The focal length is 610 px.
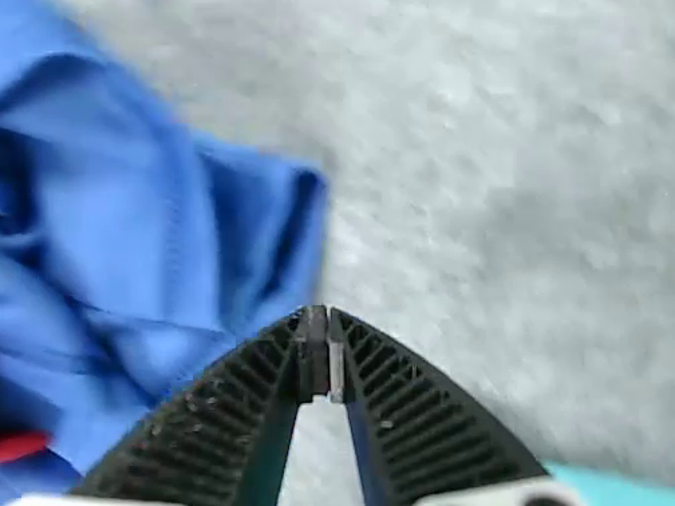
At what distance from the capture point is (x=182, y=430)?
94 mm

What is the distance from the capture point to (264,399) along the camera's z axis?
104 mm

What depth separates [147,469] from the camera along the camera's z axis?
8.6cm

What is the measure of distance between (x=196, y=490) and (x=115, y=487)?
11 millimetres

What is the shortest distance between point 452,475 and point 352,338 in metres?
0.042

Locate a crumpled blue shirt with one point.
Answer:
(97, 217)

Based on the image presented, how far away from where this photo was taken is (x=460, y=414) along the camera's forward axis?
0.320 feet

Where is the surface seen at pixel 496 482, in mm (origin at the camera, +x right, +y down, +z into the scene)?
(21, 31, 83)

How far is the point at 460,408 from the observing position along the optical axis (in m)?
0.099

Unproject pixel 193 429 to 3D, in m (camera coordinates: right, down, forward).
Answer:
(-0.022, 0.027, 0.094)

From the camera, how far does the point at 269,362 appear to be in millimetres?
118

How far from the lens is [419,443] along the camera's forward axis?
0.092 metres

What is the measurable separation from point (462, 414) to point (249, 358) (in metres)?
0.041

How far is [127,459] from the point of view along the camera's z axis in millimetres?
88
